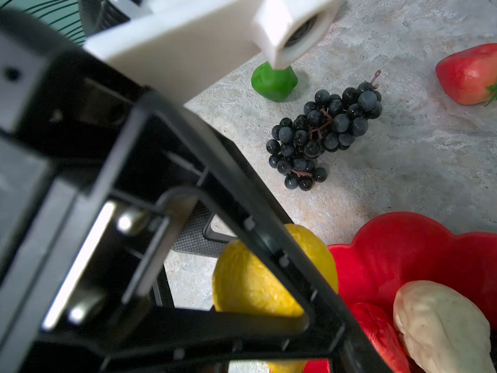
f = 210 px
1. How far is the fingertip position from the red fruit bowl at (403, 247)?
approx 170 mm
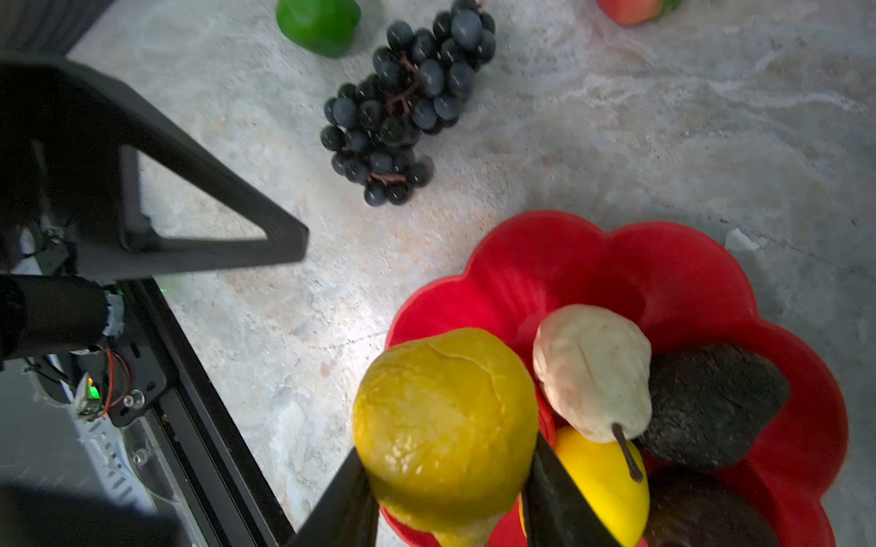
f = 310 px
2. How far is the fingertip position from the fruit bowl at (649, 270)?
approx 167 mm
